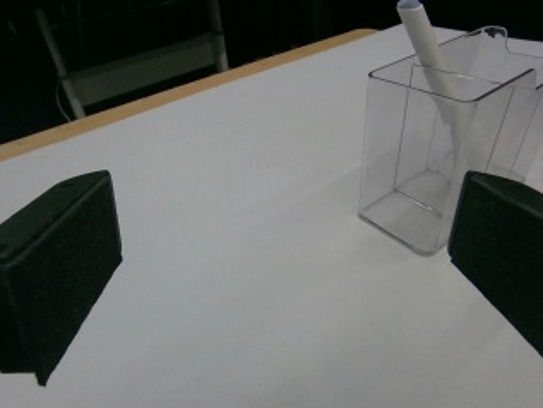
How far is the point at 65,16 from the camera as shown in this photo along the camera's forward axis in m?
1.551

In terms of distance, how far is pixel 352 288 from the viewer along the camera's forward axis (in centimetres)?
22.0

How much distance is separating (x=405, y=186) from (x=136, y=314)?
176 mm

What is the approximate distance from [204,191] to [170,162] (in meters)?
0.066

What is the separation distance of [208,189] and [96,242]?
0.234 m

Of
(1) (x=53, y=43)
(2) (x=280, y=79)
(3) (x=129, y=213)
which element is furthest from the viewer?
(1) (x=53, y=43)

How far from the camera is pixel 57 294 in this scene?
2.69 inches

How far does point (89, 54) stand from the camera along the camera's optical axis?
1.637 m

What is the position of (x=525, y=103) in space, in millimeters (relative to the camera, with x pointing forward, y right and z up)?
(211, 141, 56)

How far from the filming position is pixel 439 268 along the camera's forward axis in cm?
22.7

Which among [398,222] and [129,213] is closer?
[398,222]

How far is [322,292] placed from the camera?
220mm

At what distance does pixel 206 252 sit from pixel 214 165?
11.4cm

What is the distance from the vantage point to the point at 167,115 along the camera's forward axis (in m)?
0.445

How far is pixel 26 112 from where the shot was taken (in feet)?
5.314

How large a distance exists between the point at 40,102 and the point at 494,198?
1.933m

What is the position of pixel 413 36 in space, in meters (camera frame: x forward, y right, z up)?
(0.226, 0.085, 0.101)

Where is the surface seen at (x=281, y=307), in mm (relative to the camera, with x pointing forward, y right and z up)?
(213, 6, -59)

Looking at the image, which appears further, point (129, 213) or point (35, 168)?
point (35, 168)

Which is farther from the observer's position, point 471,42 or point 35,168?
point 35,168

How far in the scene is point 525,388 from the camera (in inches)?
6.63

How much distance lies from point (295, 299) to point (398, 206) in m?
0.086

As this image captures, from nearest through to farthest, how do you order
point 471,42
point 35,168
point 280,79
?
1. point 471,42
2. point 35,168
3. point 280,79
